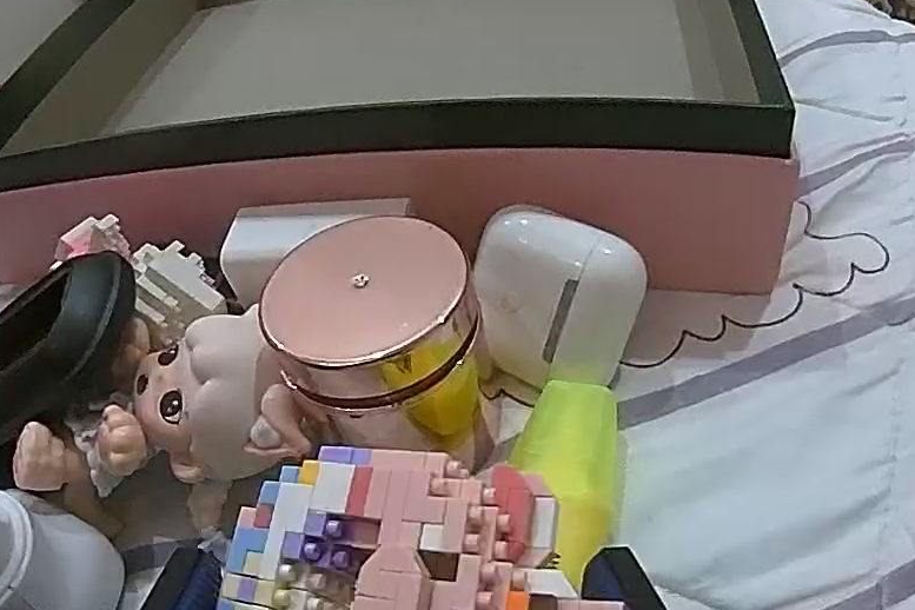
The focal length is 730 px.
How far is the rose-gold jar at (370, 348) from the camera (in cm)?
14.7
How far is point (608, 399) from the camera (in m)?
0.163
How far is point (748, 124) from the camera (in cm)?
14.6
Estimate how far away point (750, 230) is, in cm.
16.7
